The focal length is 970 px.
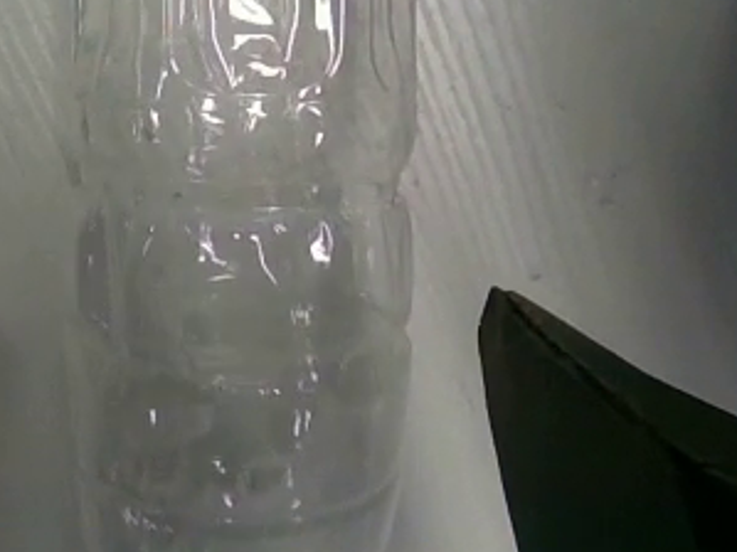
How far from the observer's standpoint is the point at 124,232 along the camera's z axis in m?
0.20

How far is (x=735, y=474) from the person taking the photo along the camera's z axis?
86 millimetres

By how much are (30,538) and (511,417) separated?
0.13m

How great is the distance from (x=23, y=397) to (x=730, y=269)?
16.0 centimetres

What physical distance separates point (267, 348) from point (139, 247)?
0.03 metres

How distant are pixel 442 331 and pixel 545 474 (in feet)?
0.31

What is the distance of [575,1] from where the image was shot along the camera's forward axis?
0.21 m

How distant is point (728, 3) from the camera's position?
214mm

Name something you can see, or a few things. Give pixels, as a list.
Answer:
- clear ribbed plastic bottle (237,94)

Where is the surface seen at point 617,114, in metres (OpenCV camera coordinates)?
(0.054, -0.036, 0.215)

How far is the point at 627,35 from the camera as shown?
212 millimetres

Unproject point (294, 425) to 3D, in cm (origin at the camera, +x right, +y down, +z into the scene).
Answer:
(-1.5, 3.0, 19.9)

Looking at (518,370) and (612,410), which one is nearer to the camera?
(612,410)

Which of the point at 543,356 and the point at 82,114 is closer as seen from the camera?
the point at 543,356

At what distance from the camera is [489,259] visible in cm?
21.7

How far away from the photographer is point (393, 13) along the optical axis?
0.661ft

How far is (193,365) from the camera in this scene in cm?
19.4
